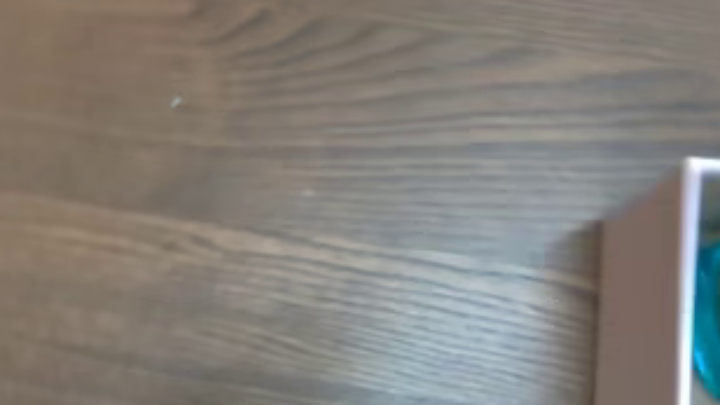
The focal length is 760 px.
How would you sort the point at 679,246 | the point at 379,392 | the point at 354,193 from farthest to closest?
1. the point at 354,193
2. the point at 379,392
3. the point at 679,246

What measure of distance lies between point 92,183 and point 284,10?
139 millimetres

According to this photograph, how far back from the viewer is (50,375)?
37.1 centimetres

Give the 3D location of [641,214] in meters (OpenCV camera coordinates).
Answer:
(0.122, 0.006, 0.336)

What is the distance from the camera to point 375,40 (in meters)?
0.419

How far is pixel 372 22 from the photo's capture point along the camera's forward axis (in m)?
0.422

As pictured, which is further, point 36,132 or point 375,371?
point 36,132

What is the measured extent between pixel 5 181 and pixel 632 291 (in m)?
0.316

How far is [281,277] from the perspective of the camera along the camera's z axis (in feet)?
1.266

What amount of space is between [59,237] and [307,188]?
0.432 feet

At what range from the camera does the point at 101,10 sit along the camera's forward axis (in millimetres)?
420

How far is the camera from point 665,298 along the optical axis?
0.296m

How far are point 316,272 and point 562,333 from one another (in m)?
0.127

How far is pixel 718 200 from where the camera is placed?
1.083 ft

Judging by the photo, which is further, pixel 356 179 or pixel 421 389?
pixel 356 179

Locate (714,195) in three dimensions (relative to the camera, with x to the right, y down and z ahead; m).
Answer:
(0.147, -0.002, 0.324)

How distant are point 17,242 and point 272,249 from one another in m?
0.134

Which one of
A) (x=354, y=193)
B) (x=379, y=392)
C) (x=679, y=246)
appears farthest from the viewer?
(x=354, y=193)

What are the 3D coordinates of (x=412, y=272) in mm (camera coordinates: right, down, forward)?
(26, 36, 388)

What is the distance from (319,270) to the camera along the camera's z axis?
38.7 centimetres

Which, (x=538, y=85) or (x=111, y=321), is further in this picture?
(x=538, y=85)

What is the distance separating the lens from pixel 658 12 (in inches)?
16.79

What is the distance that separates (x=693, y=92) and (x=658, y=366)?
0.183m
